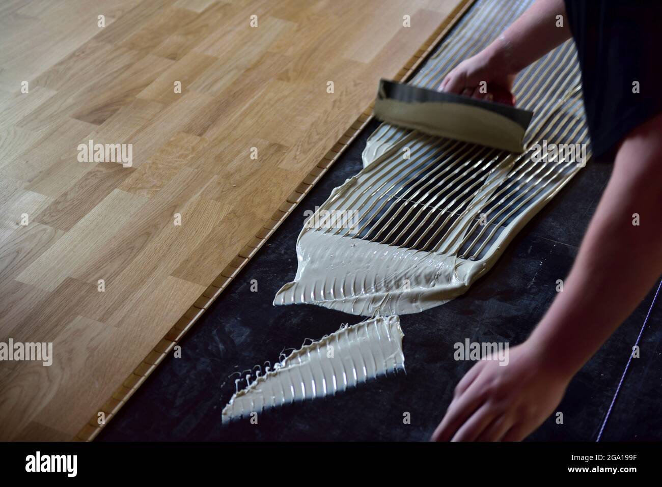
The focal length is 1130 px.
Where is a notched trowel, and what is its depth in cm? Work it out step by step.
Position in the image: (452, 115)
Edge pixels: (376, 99), (525, 131)
Apparent span = √((525 - 376)² + (131 - 99)²) = 152 px
Physical span ≈ 26.0 cm
Distance = focal length × physical span / apparent span = 1130 × 26.0 / 152 = 193.3 cm
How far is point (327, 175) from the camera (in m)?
1.896
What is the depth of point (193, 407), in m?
1.521
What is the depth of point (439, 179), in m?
1.877
